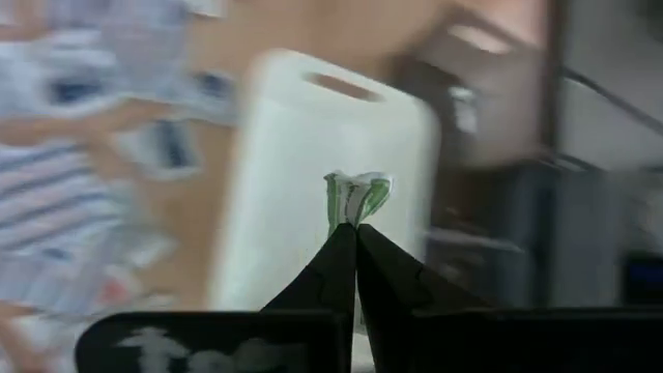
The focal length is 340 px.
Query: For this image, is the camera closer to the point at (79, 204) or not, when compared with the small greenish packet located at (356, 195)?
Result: No
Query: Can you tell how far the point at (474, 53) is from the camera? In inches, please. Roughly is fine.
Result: 14
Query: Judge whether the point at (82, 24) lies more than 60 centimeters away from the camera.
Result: No
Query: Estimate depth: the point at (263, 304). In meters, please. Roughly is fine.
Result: 0.28
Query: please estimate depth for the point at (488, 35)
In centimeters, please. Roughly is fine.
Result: 33
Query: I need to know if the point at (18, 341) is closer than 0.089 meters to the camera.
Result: No
